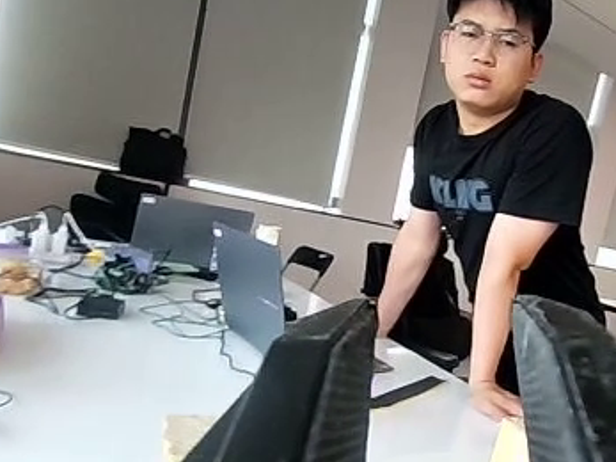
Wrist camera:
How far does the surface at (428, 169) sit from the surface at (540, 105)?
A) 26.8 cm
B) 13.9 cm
A

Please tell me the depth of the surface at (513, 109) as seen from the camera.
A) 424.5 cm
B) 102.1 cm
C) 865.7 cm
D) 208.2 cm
B

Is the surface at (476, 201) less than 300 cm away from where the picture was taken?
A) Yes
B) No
A

